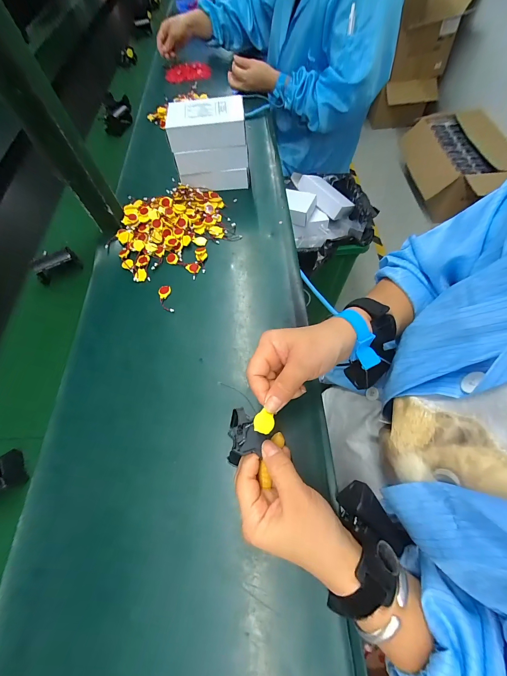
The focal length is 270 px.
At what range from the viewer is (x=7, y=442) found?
14.18 inches

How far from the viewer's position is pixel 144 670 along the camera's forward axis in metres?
0.253

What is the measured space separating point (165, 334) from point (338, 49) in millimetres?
791

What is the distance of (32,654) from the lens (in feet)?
0.856

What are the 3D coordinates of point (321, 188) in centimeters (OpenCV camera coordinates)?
(18.3, -40.5, 74.1)

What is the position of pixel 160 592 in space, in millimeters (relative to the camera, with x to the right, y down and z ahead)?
(-93, 255, 274)

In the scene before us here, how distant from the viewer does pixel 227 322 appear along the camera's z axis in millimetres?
422

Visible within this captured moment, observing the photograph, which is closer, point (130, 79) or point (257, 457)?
point (257, 457)

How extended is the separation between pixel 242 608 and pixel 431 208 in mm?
1684

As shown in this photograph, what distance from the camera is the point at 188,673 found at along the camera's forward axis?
25.0 cm

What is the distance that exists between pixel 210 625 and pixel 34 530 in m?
0.215

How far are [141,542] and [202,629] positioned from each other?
9.8 centimetres

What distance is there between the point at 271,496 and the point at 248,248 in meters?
0.387

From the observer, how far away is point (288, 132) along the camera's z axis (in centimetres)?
91.0

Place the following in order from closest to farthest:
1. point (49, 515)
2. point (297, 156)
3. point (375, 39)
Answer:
point (49, 515), point (375, 39), point (297, 156)

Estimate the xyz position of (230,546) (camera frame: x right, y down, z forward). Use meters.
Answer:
(-0.024, 0.222, 0.292)

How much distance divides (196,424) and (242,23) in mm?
1317

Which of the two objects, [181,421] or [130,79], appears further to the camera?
[130,79]

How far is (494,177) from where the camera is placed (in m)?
1.256

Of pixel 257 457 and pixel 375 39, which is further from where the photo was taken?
pixel 375 39

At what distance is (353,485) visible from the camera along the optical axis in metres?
0.285

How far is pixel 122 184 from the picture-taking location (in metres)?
0.614

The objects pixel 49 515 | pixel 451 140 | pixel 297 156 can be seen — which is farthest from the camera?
pixel 451 140
